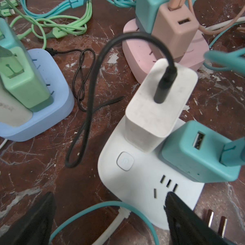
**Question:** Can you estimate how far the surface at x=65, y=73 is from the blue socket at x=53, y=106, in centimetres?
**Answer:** 7.4 centimetres

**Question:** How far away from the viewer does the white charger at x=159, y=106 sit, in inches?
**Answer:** 3.7 inches

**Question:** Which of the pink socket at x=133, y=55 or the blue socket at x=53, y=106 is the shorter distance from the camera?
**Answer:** the blue socket

